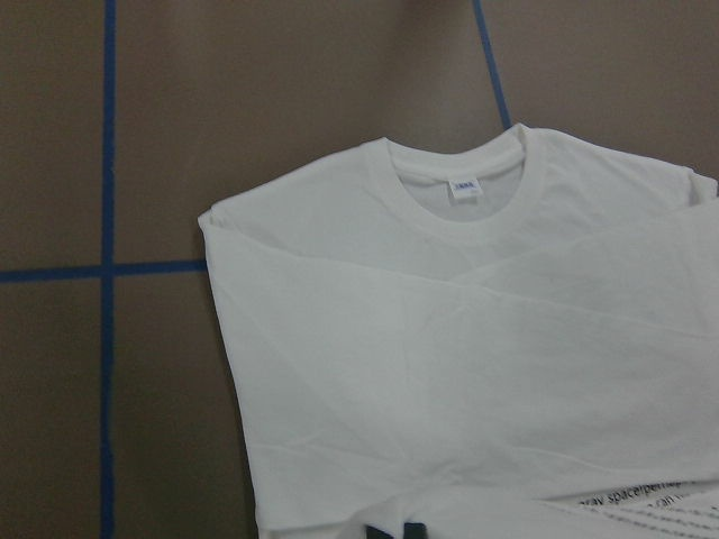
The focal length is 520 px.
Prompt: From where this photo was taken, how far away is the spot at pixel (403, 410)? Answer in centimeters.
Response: 43.9 centimeters or so.

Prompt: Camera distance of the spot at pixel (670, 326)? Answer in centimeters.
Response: 50.7 centimeters or so.

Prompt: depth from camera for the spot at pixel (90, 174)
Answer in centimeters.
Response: The camera is 46.3 centimeters from the spot at pixel (90, 174).

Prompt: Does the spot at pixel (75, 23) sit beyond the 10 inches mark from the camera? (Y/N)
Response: Y.

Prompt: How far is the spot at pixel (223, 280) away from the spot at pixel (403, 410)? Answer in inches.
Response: Straight line: 7.5 inches.

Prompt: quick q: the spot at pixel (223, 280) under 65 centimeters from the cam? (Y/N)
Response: Y.

